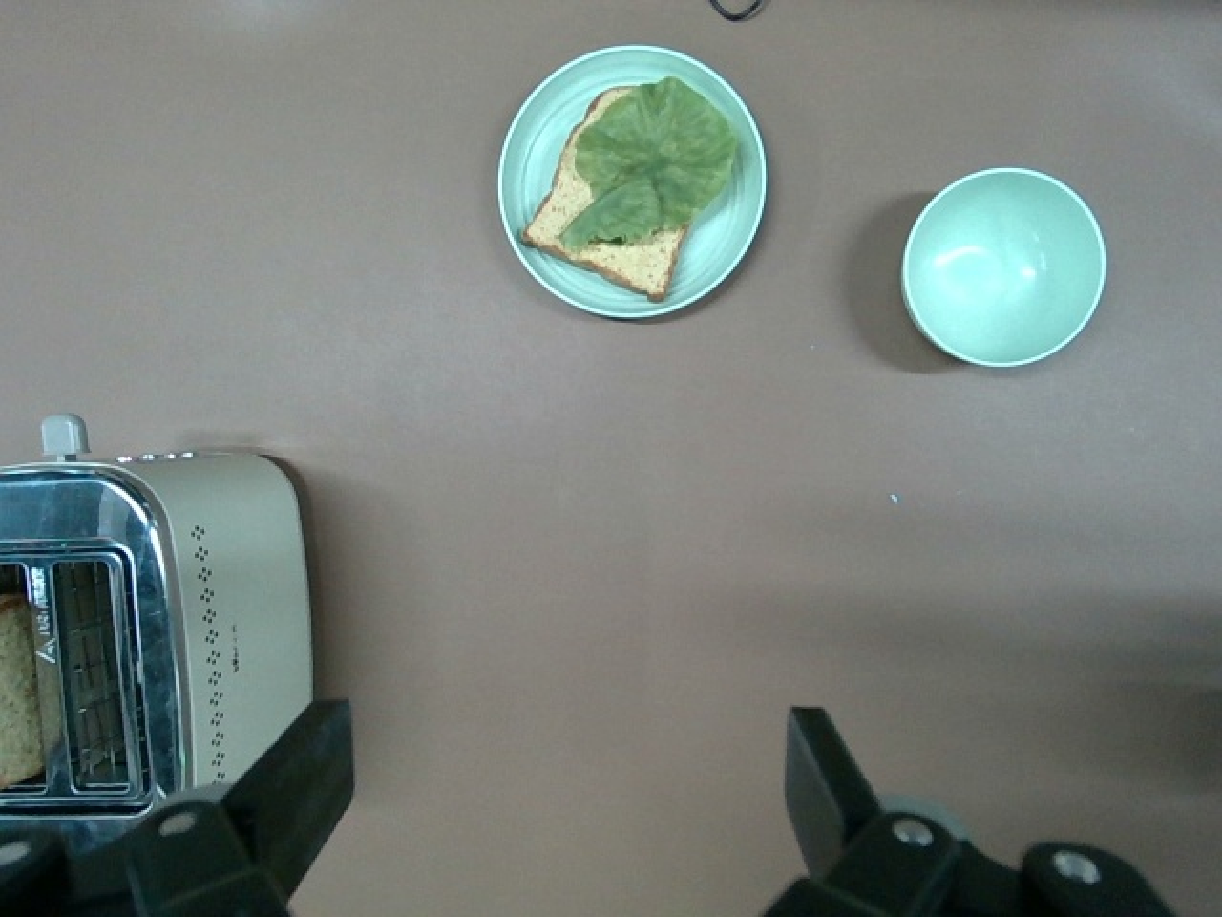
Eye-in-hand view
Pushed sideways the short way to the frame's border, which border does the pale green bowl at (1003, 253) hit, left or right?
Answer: right
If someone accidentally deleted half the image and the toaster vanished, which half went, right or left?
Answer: left
